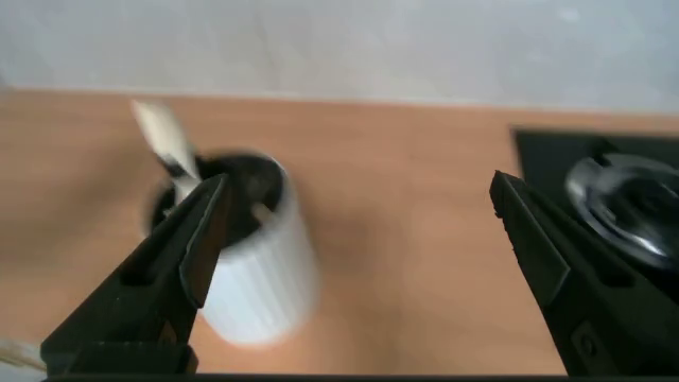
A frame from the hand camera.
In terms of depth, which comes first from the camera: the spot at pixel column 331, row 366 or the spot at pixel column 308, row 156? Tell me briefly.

Looks like the spot at pixel column 331, row 366.

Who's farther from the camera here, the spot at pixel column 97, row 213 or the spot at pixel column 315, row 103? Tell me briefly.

The spot at pixel column 315, row 103, I'd say.

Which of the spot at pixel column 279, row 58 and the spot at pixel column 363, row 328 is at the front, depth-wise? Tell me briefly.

The spot at pixel column 363, row 328, it seems.

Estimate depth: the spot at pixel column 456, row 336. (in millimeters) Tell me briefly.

It's 438 millimetres away.

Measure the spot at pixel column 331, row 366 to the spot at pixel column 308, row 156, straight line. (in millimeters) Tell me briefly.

My estimate is 400 millimetres.

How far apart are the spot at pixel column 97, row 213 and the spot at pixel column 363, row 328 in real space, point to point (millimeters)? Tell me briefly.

About 543 millimetres.

